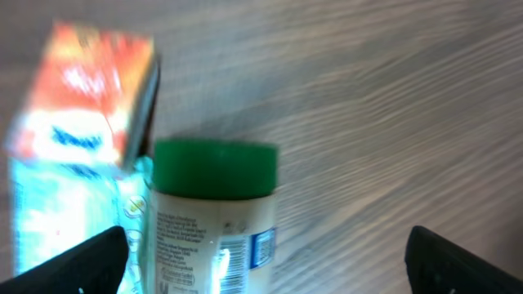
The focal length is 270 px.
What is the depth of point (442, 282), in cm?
6.8
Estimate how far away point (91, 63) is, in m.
0.14
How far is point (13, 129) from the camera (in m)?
0.15
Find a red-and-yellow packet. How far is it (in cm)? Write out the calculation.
Location: (96, 69)
Edge pixels: (70, 163), (100, 31)
Apparent size = sqrt((100 - 70)**2 + (163 - 31)**2) = 135 px
True size ~ 7.2 cm
Distance from the camera = focal length * true size / apparent size = 270 * 7.2 / 135 = 14.4 cm
